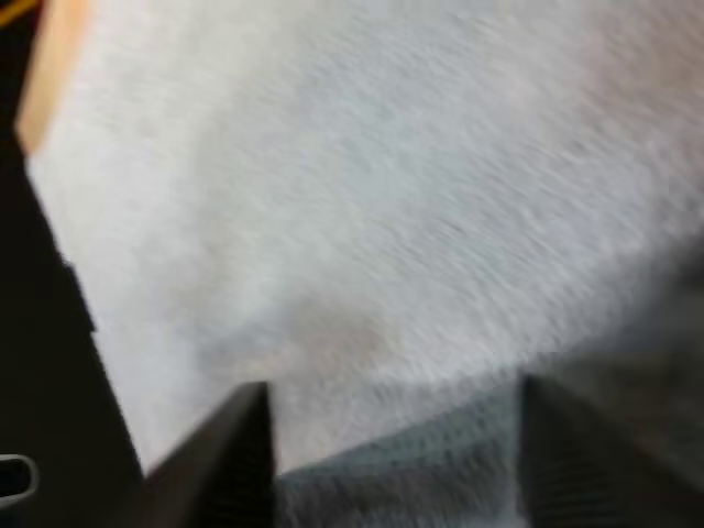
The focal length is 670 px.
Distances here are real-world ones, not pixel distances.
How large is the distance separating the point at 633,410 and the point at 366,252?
0.14 meters

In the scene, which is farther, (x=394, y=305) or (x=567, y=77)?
(x=394, y=305)

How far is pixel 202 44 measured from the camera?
39.6cm

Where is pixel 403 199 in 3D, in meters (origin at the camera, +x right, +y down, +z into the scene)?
(0.020, -0.034, 0.302)

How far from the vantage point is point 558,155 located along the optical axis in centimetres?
23.8

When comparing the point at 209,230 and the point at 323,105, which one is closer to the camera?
the point at 323,105

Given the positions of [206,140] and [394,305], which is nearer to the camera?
[394,305]

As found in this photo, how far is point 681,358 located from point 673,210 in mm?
48

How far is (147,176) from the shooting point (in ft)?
1.63

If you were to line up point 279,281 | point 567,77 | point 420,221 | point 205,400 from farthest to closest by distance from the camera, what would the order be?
point 205,400 > point 279,281 > point 420,221 > point 567,77

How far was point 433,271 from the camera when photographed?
0.30 metres

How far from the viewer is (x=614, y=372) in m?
0.24

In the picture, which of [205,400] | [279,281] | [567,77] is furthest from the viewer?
[205,400]

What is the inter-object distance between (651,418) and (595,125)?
101mm

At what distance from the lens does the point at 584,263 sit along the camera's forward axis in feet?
0.79

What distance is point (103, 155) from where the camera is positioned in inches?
21.63

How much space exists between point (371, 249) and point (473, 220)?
0.07 metres

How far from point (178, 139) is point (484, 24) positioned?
0.853ft

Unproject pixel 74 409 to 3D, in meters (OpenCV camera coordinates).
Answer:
(-0.313, 0.148, 0.740)

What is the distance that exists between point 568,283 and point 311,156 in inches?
6.07

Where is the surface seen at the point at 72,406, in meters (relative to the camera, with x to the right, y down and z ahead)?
(-0.316, 0.145, 0.741)

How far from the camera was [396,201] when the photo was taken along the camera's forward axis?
1.003 feet

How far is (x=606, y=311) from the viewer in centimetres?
23.8
